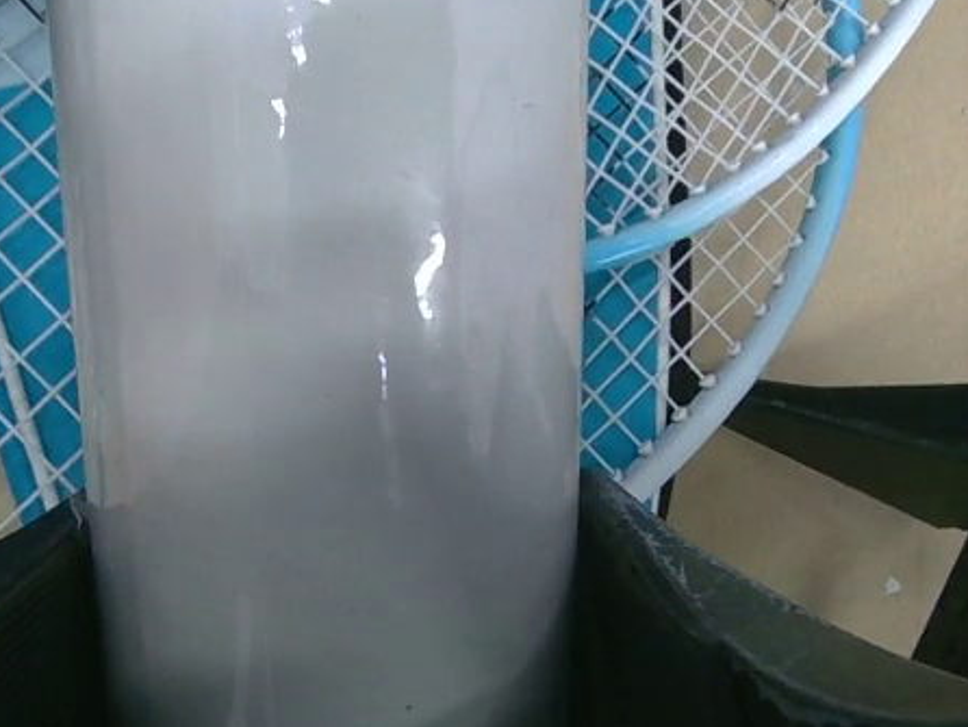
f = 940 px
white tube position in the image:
(322, 194)
